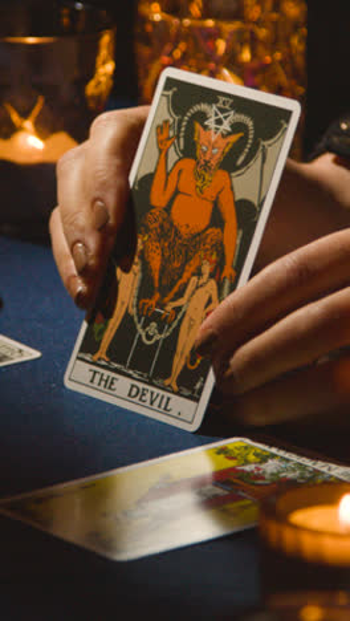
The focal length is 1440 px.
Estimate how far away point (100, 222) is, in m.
0.508
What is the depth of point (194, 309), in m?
0.492
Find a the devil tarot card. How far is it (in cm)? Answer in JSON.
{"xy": [184, 242], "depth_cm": 49.9}
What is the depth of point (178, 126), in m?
0.513
